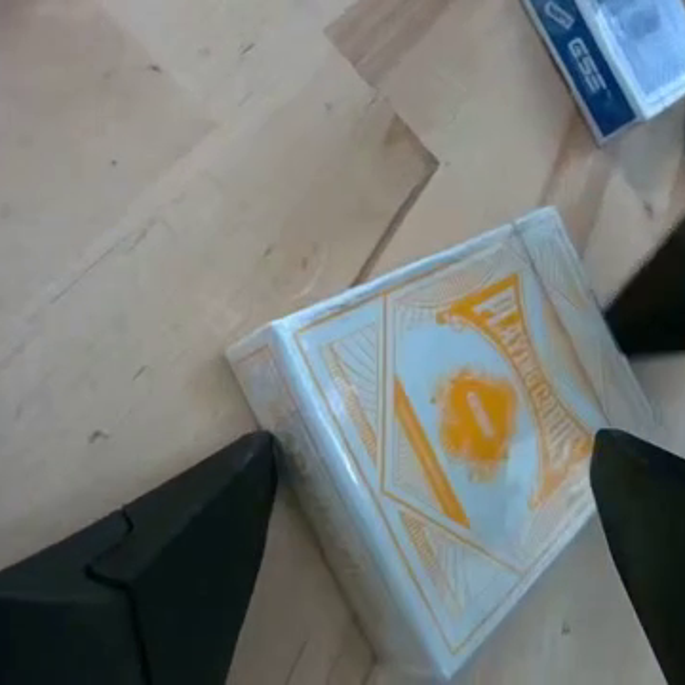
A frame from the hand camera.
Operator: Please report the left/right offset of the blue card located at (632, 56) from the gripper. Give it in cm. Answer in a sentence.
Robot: The left/right displacement of the blue card located at (632, 56) relative to the tool tip is 7.1 cm right.
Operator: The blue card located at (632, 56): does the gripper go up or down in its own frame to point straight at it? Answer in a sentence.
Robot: In the tool frame, pointing straight at the blue card located at (632, 56) requires the gripper to move up.
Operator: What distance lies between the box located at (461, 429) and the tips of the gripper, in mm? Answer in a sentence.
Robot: The Euclidean distance from the gripper fingertips to the box located at (461, 429) is 8 mm.
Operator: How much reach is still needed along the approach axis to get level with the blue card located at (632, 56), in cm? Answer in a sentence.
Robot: Ignoring sideways offset, the blue card located at (632, 56) is ahead of the fingertips along the tool axis by 12.1 cm.
